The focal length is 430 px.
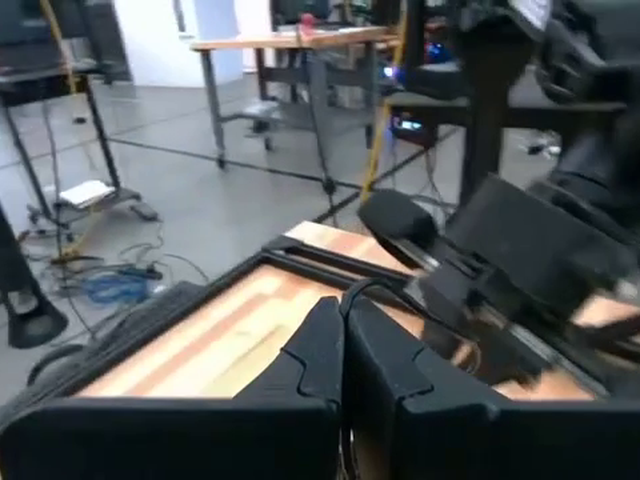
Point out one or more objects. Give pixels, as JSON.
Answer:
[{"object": "thin wire", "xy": [366, 288]}]

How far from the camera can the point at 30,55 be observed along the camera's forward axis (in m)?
2.235

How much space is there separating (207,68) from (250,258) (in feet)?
9.757

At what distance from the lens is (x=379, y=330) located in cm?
8.4

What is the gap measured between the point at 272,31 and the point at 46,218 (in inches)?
79.68

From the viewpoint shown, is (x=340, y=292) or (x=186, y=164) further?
(x=186, y=164)

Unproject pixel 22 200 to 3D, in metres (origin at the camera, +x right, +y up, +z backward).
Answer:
(-2.229, 0.295, -3.102)

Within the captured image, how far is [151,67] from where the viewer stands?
5851 mm

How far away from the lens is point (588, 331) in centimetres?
52.9

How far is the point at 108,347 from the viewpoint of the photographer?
0.618 m

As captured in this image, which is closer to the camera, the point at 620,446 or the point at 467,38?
the point at 620,446

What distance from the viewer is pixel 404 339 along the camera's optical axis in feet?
0.263

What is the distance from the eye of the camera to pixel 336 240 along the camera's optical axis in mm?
869

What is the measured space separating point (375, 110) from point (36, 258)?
2.506m

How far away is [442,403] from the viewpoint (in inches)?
2.28

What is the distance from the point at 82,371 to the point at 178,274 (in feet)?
5.553

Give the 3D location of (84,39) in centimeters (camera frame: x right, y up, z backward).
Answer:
(-132.0, 112.5, -234.8)

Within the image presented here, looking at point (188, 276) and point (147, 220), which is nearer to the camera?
point (188, 276)
